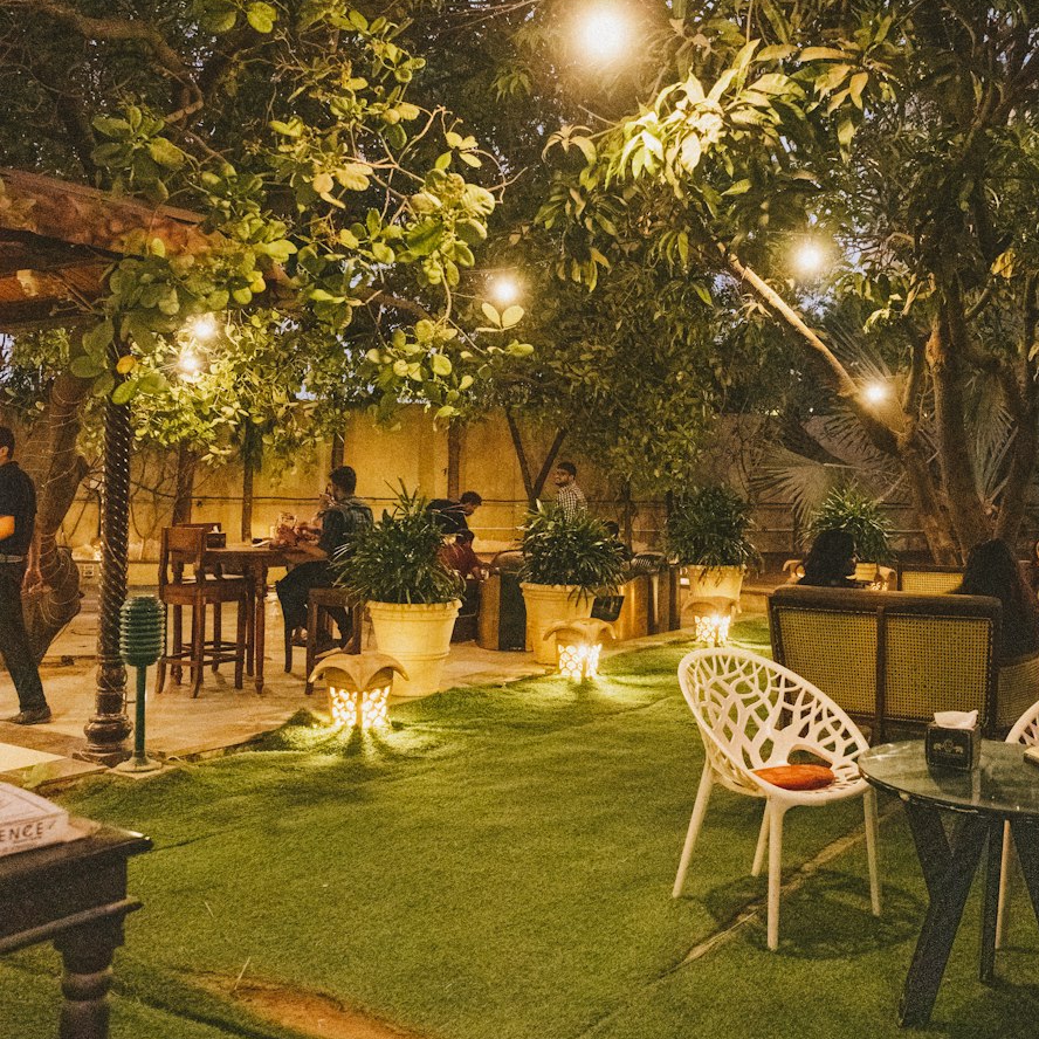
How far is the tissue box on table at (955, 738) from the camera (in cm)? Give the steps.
Edge pixels: (952, 710), (952, 773)
Real size ≈ 17.3 cm
Size in pixels = 773 - 710 = 63 px
Focal length ≈ 1200 px
Distance = focal length · real size / size in pixels = 1200 · 17.3 / 63 = 329.5 cm
